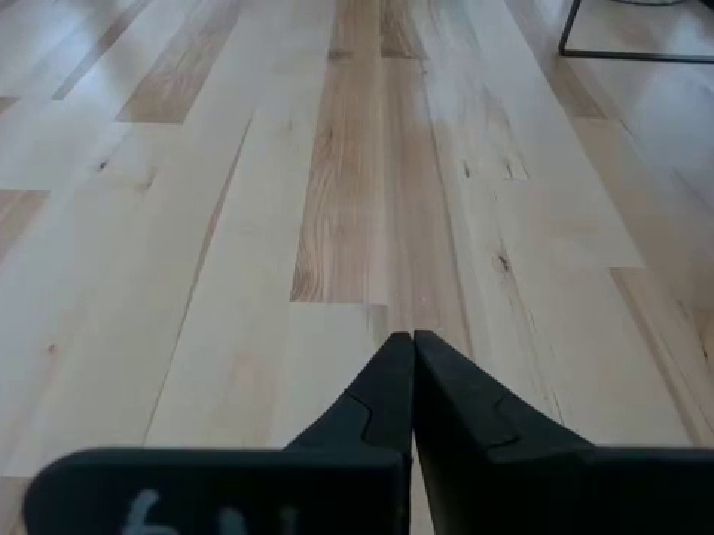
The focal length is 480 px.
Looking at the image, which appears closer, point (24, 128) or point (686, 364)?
point (686, 364)

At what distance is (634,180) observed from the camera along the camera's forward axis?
0.290 meters

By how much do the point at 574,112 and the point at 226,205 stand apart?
25.6 centimetres

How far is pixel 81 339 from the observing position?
20.2 centimetres

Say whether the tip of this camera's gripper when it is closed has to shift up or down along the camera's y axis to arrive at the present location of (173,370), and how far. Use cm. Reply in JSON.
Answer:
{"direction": "down", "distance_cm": 2.1}

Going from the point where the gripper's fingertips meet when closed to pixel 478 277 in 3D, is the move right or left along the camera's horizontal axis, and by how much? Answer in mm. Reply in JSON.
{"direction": "right", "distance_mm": 45}

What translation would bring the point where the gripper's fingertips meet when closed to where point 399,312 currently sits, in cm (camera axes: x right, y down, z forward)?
(0.5, 0.0, 10.7)

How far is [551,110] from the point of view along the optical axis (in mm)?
348

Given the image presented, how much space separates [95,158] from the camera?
11.49 inches

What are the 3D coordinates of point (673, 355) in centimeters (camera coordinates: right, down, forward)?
(13.6, 3.8, 20.2)

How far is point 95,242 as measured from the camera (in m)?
0.242

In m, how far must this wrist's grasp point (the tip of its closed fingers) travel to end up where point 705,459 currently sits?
0.075

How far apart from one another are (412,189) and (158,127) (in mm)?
172

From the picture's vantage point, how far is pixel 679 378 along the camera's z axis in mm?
195

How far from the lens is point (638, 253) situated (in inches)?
9.68

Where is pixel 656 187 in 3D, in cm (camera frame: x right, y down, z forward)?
(18.1, -4.8, 28.6)

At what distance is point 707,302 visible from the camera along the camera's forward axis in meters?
0.223

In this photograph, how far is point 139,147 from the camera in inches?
11.84

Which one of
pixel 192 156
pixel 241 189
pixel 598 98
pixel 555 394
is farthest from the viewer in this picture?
pixel 598 98

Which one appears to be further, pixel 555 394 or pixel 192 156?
pixel 192 156

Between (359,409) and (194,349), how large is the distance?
148 millimetres

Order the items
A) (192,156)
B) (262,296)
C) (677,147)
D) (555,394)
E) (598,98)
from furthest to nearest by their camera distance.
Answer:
1. (598,98)
2. (677,147)
3. (192,156)
4. (262,296)
5. (555,394)

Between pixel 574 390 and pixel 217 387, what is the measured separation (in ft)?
0.464

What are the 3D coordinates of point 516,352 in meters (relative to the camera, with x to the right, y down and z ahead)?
(0.068, 0.036, 0.202)

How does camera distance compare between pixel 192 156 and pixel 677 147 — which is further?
pixel 677 147

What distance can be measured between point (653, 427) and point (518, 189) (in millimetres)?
149

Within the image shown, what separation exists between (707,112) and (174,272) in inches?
15.34
